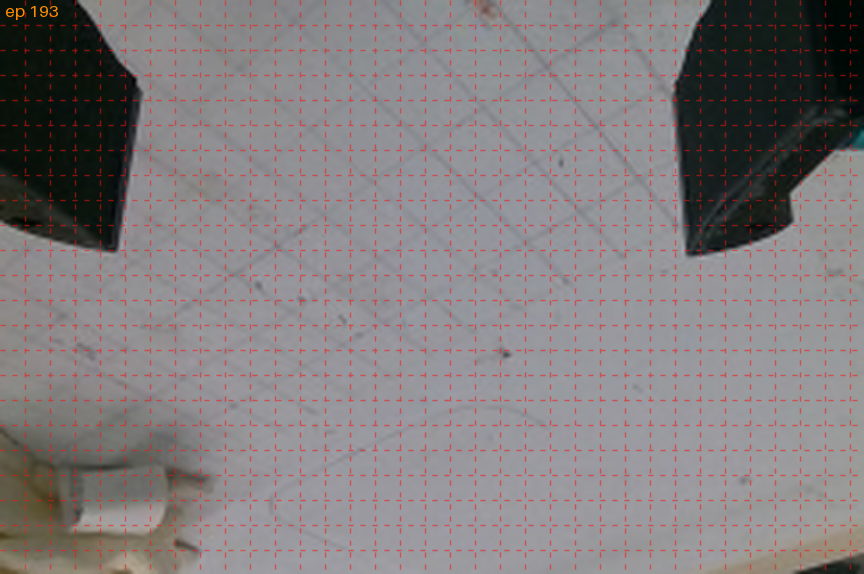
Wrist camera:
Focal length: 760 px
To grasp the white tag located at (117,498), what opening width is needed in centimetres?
The estimated width of the white tag located at (117,498) is 2.5 cm.
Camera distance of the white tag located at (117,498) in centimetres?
From the lens, the white tag located at (117,498) is about 30.5 cm away.
